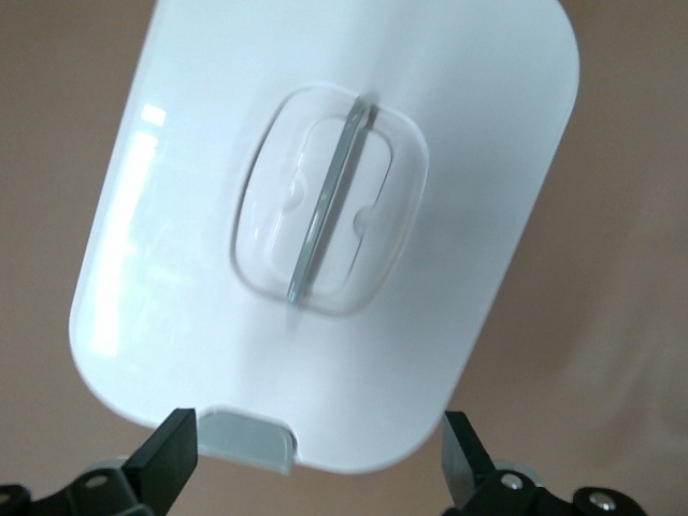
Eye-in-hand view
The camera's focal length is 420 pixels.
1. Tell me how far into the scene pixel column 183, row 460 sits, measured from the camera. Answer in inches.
5.5 in
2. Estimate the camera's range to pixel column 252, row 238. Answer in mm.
251 mm
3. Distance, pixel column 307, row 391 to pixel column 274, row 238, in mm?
100 mm
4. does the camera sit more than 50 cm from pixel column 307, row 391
No
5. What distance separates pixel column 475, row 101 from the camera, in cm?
25.0 cm
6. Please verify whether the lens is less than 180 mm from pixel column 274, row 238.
No
